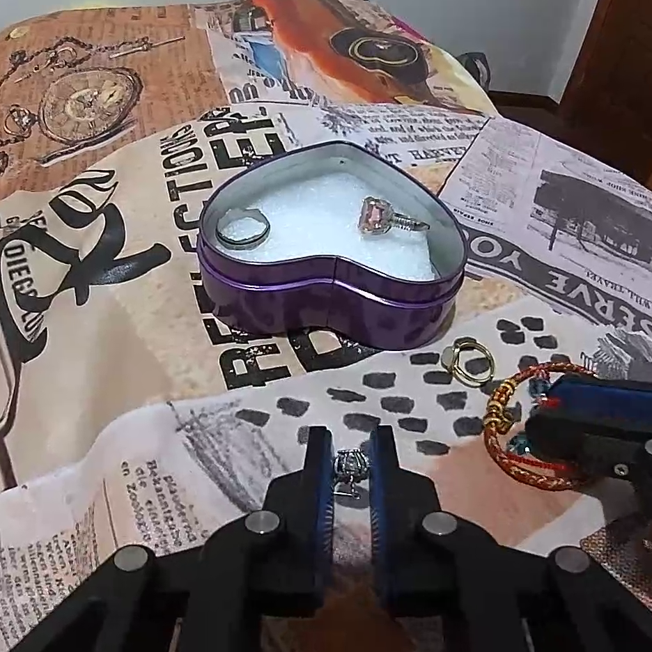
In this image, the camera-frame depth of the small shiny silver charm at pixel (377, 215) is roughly 16.8 cm.
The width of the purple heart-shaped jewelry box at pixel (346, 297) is 9.9 cm.
